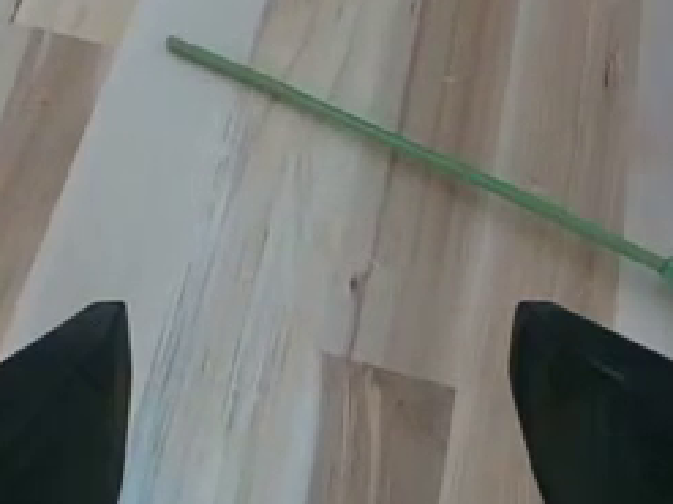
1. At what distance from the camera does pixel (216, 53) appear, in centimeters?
29.6
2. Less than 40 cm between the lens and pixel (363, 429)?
yes
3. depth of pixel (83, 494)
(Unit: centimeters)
8.4
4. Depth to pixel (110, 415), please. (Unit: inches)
3.6
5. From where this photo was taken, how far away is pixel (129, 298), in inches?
10.3
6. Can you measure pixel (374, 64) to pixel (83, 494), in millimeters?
238
